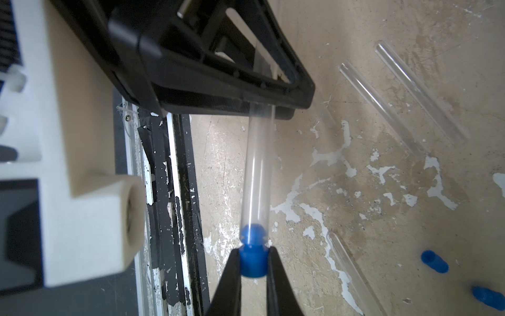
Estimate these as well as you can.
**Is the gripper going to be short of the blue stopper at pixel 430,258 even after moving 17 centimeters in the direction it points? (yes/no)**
no

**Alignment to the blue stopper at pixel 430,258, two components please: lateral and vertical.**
Move the gripper 20.5 centimeters right and 10.0 centimeters down.

